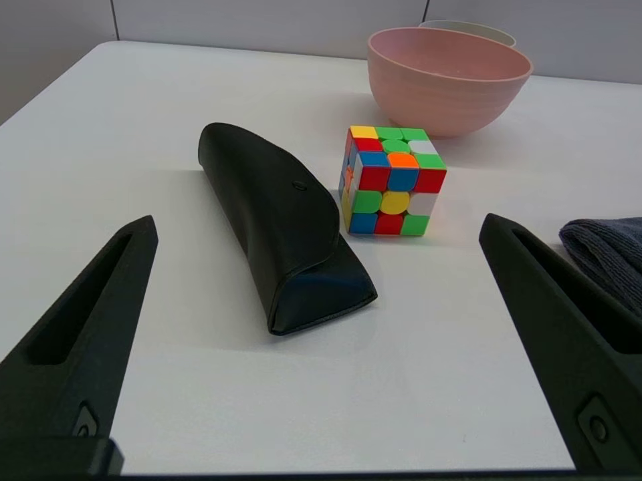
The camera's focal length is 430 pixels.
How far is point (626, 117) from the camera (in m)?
0.490
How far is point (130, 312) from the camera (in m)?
0.098
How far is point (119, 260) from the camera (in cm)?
9.9
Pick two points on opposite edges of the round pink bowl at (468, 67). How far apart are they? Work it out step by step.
Physical size ≈ 12.6 cm
Edges: (369, 71), (516, 95)
Size in the image = √((516 - 369)² + (95 - 71)²) = 149 px
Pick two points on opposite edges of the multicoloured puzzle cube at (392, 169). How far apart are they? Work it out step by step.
Physical size ≈ 7.4 cm
Edges: (390, 234), (394, 128)
Size in the image = √((394 - 390)² + (234 - 128)²) = 106 px
